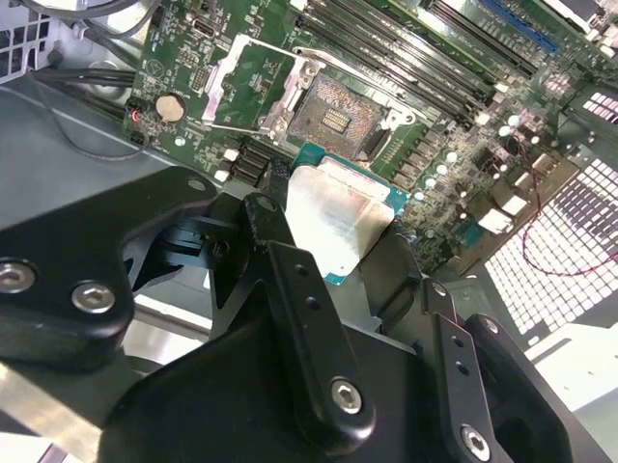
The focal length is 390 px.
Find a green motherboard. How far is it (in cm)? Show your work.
Location: (440, 95)
Edges: (129, 136), (556, 136)
Apparent size = 556 − 129 = 427 px
Real size ≈ 32.7 cm
Depth = focal length × real size / apparent size = 390 × 32.7 / 427 = 29.9 cm
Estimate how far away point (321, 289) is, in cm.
8.4
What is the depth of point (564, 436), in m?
0.082
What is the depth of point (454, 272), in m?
0.339
